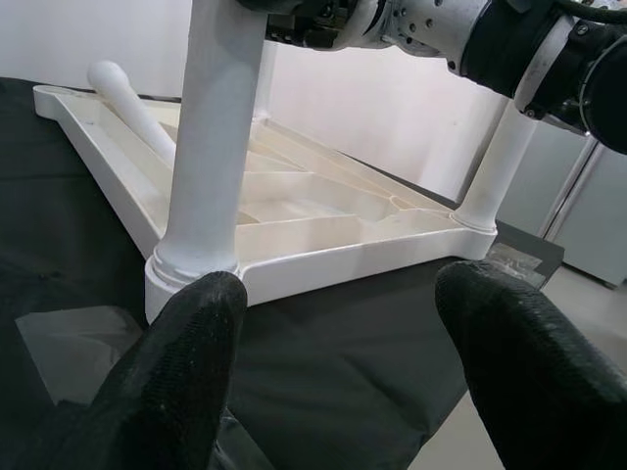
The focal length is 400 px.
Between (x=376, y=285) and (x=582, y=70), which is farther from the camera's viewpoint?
(x=376, y=285)

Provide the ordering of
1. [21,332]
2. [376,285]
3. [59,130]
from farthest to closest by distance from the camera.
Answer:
[59,130] > [376,285] > [21,332]

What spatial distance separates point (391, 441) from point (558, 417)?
17.7cm

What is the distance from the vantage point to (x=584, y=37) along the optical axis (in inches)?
8.43

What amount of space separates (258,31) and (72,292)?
19.3 centimetres

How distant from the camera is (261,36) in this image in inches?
8.34

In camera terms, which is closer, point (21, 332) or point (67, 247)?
point (21, 332)

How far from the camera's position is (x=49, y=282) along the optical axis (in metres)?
0.254

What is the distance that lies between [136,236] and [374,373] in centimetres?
20.5

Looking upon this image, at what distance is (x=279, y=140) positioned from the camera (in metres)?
0.634

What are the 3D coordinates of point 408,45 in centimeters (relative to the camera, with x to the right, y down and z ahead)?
(6.4, -13.2, 27.8)

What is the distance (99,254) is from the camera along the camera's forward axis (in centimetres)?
29.4

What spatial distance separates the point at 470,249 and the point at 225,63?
370 millimetres

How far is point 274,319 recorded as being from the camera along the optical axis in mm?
282

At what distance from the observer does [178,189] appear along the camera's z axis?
23.4cm

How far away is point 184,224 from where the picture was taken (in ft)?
0.777

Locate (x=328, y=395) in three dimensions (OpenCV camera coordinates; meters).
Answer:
(0.007, 0.094, 0.234)

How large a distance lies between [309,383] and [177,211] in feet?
0.422

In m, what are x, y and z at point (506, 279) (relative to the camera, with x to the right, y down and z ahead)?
(0.039, 0.009, 0.082)

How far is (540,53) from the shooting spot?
0.745 feet

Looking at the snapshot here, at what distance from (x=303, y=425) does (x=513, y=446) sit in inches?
6.21

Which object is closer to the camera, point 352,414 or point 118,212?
point 352,414

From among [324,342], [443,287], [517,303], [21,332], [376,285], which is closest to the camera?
[517,303]
